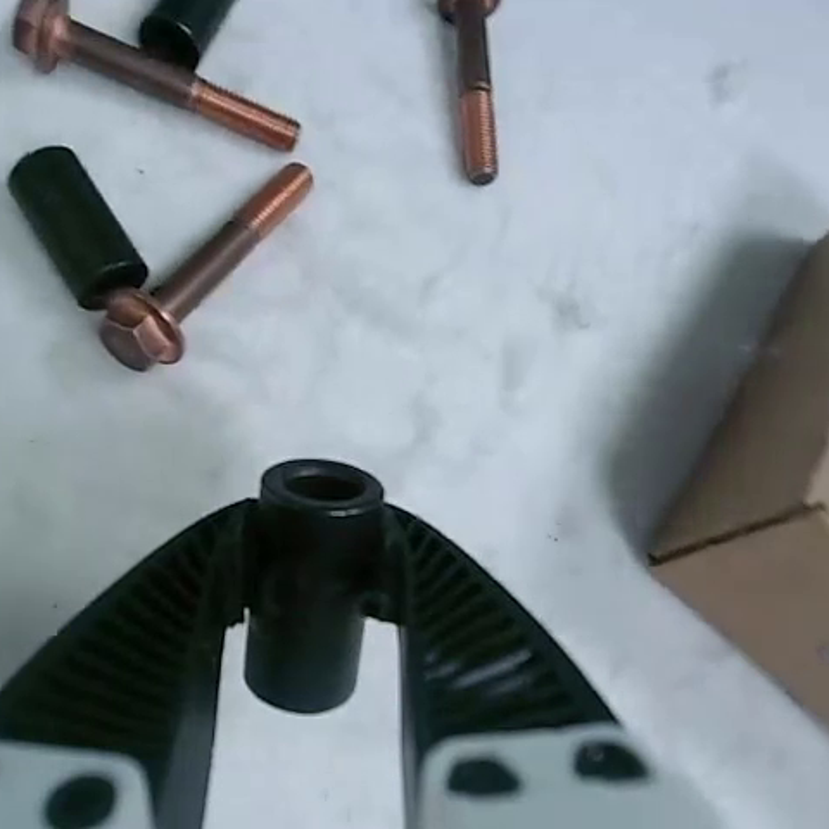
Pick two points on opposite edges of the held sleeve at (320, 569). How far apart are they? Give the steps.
Actual size ≈ 4.1 cm
Opposite edges: (308, 714), (330, 461)
Size in the image = √((330 − 308)² + (714 − 461)²) = 254 px
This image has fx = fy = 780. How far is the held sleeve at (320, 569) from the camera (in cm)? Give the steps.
Distance = focal length × actual size / size in the image = 780 × 4.1 / 254 = 12.6 cm
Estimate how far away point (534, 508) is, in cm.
19.3
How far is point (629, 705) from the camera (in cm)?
17.9
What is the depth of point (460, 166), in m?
0.233
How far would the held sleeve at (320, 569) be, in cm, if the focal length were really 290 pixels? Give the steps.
Distance = focal length × actual size / size in the image = 290 × 4.1 / 254 = 4.7 cm
